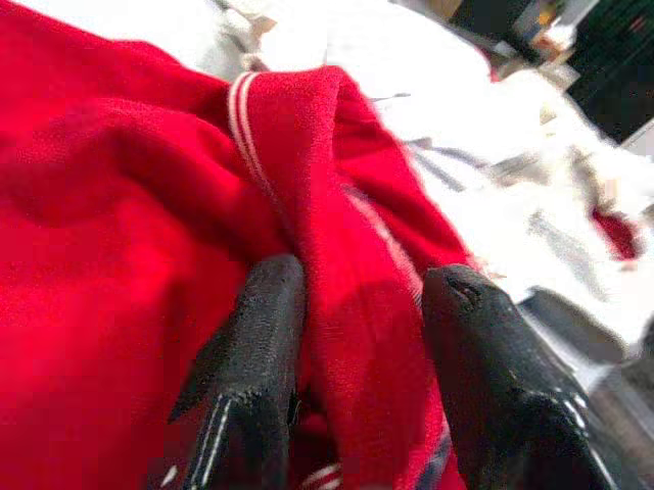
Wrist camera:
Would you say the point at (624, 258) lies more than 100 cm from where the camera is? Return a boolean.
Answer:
false
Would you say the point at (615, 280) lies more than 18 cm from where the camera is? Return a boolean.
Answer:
true
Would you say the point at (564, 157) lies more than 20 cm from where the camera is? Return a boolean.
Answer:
true
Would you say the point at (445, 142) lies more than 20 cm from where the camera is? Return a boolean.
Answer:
true
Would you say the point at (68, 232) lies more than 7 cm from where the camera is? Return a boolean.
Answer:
true
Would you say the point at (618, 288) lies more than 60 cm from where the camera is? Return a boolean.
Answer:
false
